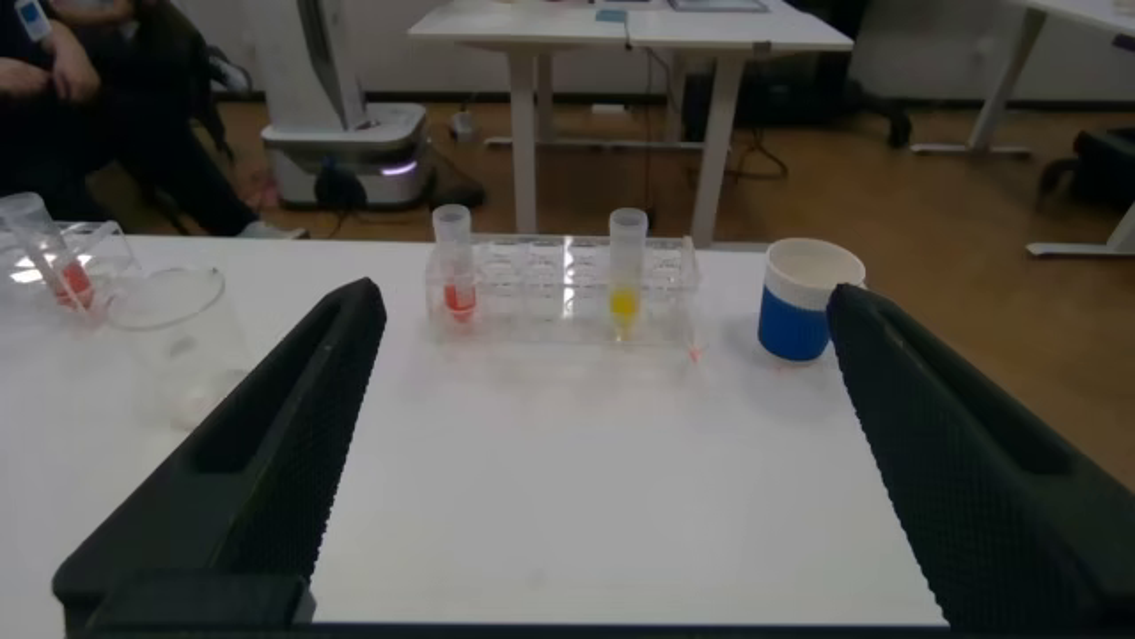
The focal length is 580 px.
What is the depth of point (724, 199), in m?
2.336
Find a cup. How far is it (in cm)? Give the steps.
Pixel: (813, 265)
Opposite edges: (803, 361), (820, 239)
Apparent span = √((820 − 803)² + (361 − 239)²) = 123 px
Actual span ≈ 10.5 cm
Depth = focal length × actual span / apparent span = 580 × 10.5 / 123 = 49.5 cm
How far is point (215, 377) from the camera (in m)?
0.428
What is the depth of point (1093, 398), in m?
1.460
